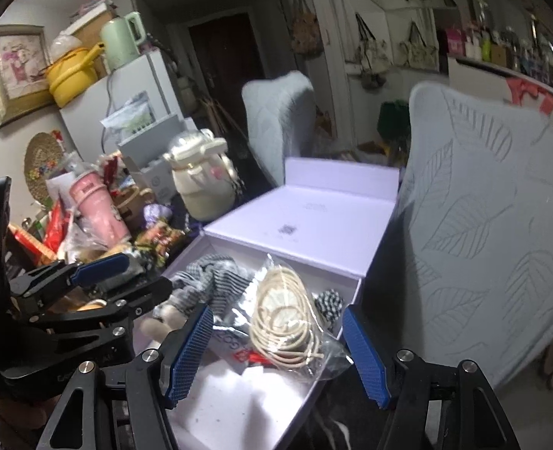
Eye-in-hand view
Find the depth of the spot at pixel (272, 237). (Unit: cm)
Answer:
28.5 cm
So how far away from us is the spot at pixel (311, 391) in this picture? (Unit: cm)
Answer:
14.3 cm
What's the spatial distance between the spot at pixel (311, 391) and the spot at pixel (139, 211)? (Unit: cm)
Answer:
51.3 cm
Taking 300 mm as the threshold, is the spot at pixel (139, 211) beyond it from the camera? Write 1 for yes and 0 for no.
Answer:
1
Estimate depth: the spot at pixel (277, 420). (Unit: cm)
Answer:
16.7 cm
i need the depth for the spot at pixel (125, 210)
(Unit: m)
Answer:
0.460 m
